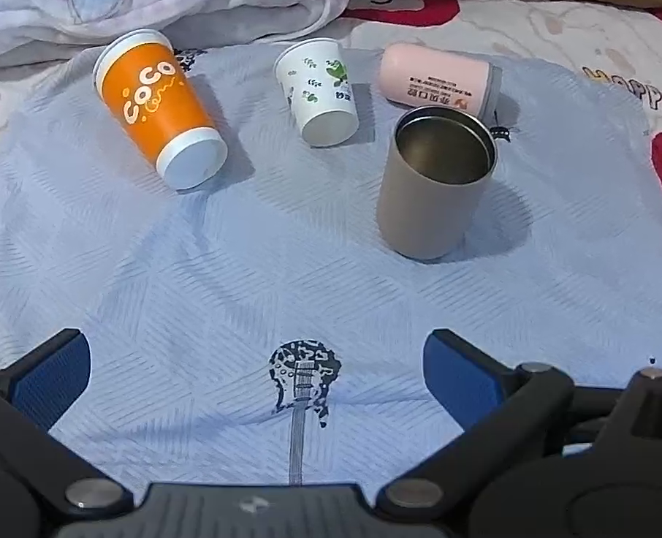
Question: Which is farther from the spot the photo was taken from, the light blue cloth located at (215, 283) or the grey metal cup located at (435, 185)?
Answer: the light blue cloth

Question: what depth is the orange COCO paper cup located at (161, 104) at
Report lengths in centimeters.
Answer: approx. 41.0 centimeters

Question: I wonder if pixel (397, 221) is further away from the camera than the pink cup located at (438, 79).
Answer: no

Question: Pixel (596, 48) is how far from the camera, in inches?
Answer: approx. 24.9 inches

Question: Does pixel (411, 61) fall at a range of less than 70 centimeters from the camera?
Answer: yes

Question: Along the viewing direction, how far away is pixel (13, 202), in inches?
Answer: approx. 16.7 inches

